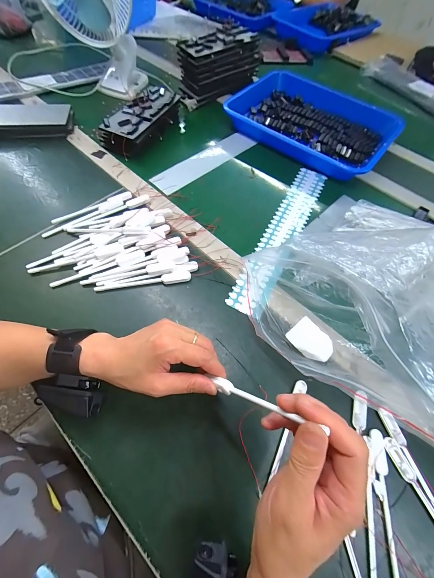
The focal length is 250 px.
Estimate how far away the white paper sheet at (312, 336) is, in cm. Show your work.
Opposite edges: (294, 325), (329, 358)
True size ~ 6.8 cm
Size in pixels = sqrt((329 - 294)**2 + (358 - 325)**2) = 48 px
Distance = focal length * true size / size in pixels = 250 * 6.8 / 48 = 35.4 cm
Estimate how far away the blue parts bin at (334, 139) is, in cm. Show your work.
Opposite edges: (227, 98), (380, 159)
True size ~ 40.2 cm
Size in pixels = sqrt((380 - 227)**2 + (159 - 98)**2) = 165 px
Distance = focal length * true size / size in pixels = 250 * 40.2 / 165 = 60.9 cm
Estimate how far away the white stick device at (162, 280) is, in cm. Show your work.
Opposite edges: (93, 290), (190, 275)
True size ~ 15.3 cm
Size in pixels = sqrt((190 - 93)**2 + (290 - 275)**2) = 98 px
Distance = focal length * true size / size in pixels = 250 * 15.3 / 98 = 39.0 cm
